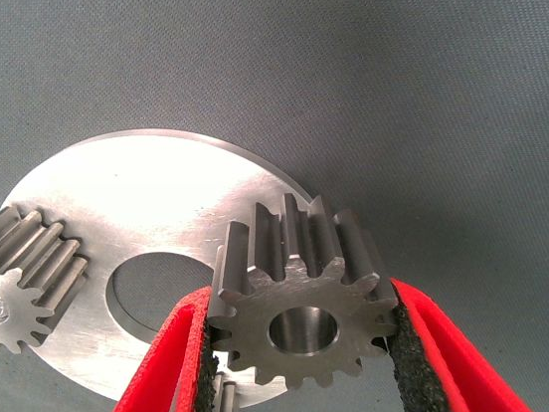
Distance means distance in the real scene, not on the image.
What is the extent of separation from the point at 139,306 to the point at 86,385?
0.06 meters

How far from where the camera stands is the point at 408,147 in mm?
127

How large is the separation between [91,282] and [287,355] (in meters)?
0.09

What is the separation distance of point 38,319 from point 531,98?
169 millimetres

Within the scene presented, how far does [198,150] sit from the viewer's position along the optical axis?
0.12 metres

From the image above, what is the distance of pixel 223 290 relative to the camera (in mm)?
76

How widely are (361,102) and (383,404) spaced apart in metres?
0.15

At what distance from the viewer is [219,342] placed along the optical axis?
0.08 metres

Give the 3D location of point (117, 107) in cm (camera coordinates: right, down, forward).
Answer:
(-5.0, -3.1, 12.1)

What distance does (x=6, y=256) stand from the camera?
0.360ft

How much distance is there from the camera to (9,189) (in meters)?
0.13

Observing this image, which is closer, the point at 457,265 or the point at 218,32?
the point at 218,32

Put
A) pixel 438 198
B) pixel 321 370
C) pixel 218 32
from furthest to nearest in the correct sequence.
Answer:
pixel 438 198 → pixel 218 32 → pixel 321 370

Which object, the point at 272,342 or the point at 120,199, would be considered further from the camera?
the point at 120,199

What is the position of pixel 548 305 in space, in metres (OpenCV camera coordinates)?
(0.113, 0.041, 0.160)

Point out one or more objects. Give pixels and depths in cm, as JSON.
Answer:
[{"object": "short silvery stud", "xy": [226, 407], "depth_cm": 15.9}]

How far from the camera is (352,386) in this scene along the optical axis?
18.3 centimetres

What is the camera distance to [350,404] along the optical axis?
7.45 inches
